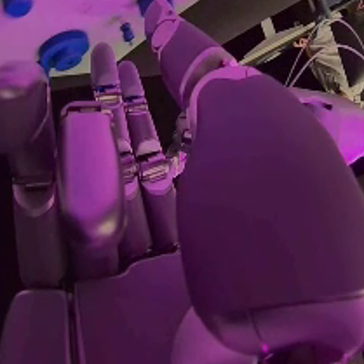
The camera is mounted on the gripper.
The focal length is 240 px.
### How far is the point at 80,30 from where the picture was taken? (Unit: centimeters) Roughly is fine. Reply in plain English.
The distance between the lens and the point at 80,30 is 23cm.

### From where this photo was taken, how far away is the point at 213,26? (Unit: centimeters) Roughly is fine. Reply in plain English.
Along the camera's viewing axis, the point at 213,26 is 44cm out.

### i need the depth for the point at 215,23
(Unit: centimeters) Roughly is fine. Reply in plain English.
The point at 215,23 sits 43cm from the camera.

